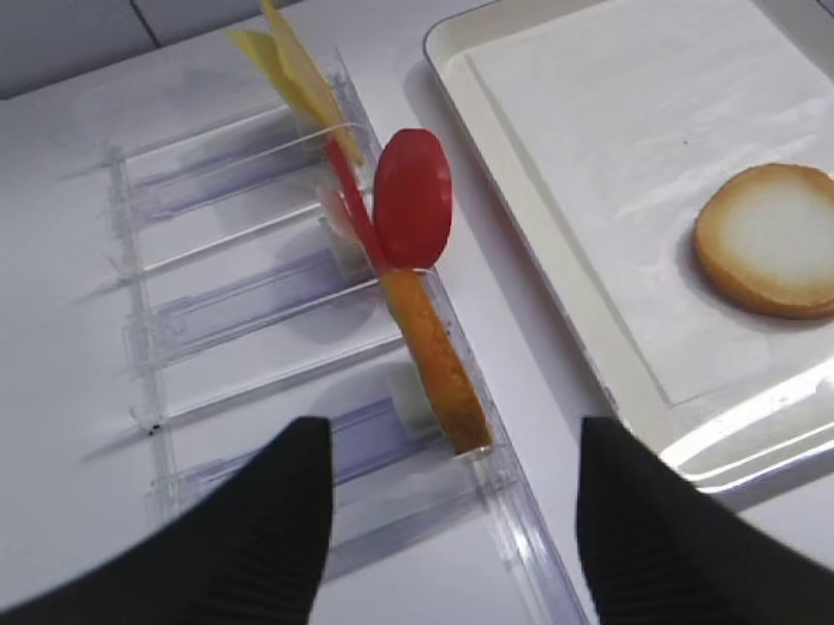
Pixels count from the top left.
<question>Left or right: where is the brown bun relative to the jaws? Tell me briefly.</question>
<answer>Aligning the TCP with the brown bun requires a shift to the right.</answer>
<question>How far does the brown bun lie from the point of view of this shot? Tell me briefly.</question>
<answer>In camera coordinates, the brown bun has a depth of 0.380 m.</answer>
